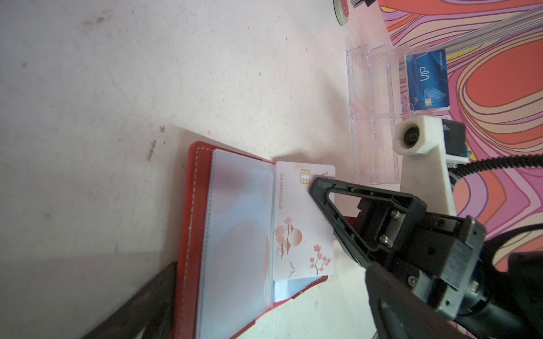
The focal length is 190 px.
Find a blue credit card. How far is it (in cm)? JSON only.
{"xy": [427, 65], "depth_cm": 29.5}
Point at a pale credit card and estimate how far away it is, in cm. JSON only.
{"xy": [302, 228], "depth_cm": 15.2}
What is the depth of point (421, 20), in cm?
58.8
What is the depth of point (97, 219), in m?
0.08
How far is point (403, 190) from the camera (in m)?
0.19
